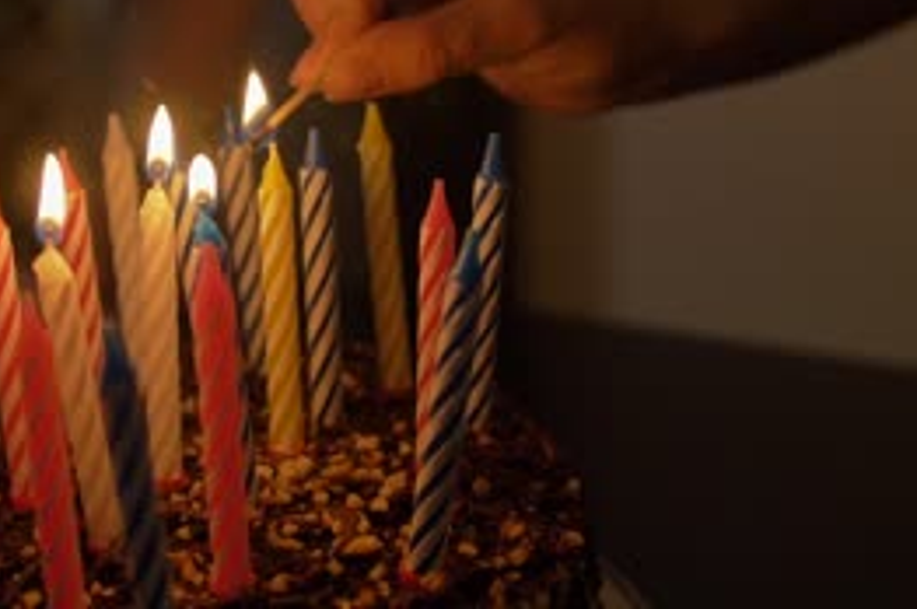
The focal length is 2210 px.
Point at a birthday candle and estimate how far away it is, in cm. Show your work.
Position in the image: (75, 369)
Opposite edges: (47, 159), (106, 547)
Apparent size = √((106 − 47)² + (547 − 159)²) = 392 px
Physical size ≈ 6.4 cm
Distance from the camera = focal length × physical size / apparent size = 2210 × 6.4 / 392 = 36.1 cm
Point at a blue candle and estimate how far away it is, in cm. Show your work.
Position in the image: (488, 281)
Opposite edges: (481, 432), (495, 134)
Apparent size = √((495 − 481)² + (432 − 134)²) = 298 px
Physical size ≈ 4.9 cm
Distance from the camera = focal length × physical size / apparent size = 2210 × 4.9 / 298 = 36.3 cm
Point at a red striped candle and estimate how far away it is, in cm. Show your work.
Position in the image: (222, 428)
Opposite edges: (211, 253), (232, 596)
Apparent size = √((232 − 211)² + (596 − 253)²) = 344 px
Physical size ≈ 5.5 cm
Distance from the camera = focal length × physical size / apparent size = 2210 × 5.5 / 344 = 35.3 cm
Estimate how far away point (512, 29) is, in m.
0.379
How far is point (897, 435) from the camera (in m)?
0.483
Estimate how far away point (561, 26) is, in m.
0.384
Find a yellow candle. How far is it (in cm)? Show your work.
Position in the image: (159, 309)
Opposite edges: (155, 113), (162, 481)
Apparent size = √((162 − 155)² + (481 − 113)²) = 368 px
Physical size ≈ 6.4 cm
Distance from the camera = focal length × physical size / apparent size = 2210 × 6.4 / 368 = 38.4 cm
